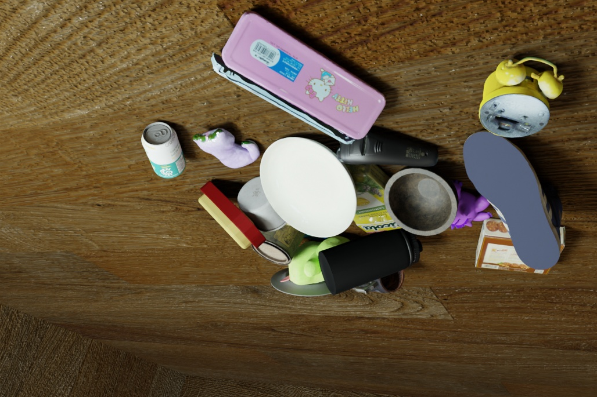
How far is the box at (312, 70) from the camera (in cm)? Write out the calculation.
Edge pixels: (231, 33), (376, 120)
Real size across the line of sight ≈ 22.2 cm
Size in pixels = √((376 − 231)² + (120 − 33)²) = 169 px
Focal length ≈ 530 px
Distance from the camera = focal length × real size / size in pixels = 530 × 22.2 / 169 = 69.6 cm
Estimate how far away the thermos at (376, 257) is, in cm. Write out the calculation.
Edge pixels: (322, 275), (419, 241)
Real size across the line of sight ≈ 19.5 cm
Size in pixels = √((419 − 322)² + (275 − 241)²) = 103 px
Distance from the camera = focal length × real size / size in pixels = 530 × 19.5 / 103 = 100.3 cm
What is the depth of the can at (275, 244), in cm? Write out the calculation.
Edge pixels: (261, 232), (296, 253)
Real size across the line of sight ≈ 8.5 cm
Size in pixels = √((296 − 261)² + (253 − 232)²) = 41 px
Distance from the camera = focal length × real size / size in pixels = 530 × 8.5 / 41 = 109.9 cm
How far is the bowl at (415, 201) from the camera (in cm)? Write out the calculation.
Edge pixels: (384, 201), (457, 201)
Real size across the line of sight ≈ 11.8 cm
Size in pixels = 457 − 384 = 73 px
Distance from the camera = focal length × real size / size in pixels = 530 × 11.8 / 73 = 85.7 cm
